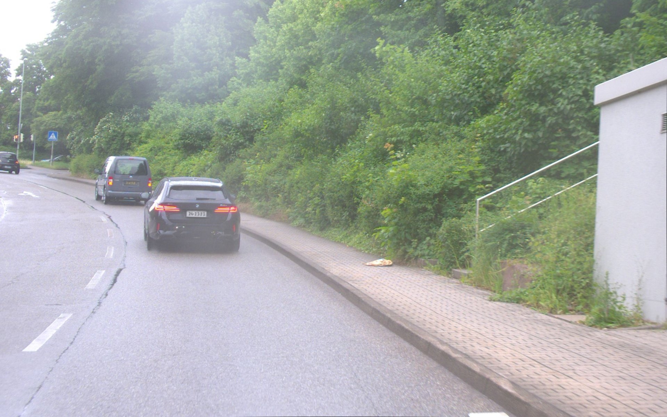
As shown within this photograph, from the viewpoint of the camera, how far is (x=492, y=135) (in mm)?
21986

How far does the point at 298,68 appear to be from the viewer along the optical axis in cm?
5277

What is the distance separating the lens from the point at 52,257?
2182 cm

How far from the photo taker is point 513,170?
67.3 feet

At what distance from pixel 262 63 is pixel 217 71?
22.4 feet

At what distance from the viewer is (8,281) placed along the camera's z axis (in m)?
17.2

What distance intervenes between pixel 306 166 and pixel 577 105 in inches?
652

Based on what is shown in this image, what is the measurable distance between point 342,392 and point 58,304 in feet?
20.9

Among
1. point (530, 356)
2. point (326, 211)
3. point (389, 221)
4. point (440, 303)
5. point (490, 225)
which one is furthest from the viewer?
point (326, 211)

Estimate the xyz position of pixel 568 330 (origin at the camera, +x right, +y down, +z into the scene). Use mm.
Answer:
(2324, 1231, 11680)

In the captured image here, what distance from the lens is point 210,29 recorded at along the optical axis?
67573 millimetres

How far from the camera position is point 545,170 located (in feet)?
65.8

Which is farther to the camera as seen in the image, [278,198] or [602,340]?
[278,198]

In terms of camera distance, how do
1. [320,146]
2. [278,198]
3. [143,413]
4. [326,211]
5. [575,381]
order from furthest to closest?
[278,198]
[320,146]
[326,211]
[575,381]
[143,413]

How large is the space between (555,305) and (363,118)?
15170 mm

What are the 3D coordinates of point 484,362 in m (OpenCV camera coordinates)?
(1.21, 1.25, 9.42)

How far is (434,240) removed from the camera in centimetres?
2049

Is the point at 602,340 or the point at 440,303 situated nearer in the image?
the point at 602,340

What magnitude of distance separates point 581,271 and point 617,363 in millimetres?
4671

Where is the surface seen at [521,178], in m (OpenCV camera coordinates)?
(3.27, -0.44, 20.38)

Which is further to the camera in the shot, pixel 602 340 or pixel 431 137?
pixel 431 137

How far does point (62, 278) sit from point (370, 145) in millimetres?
11333

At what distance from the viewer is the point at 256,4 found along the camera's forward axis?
226ft
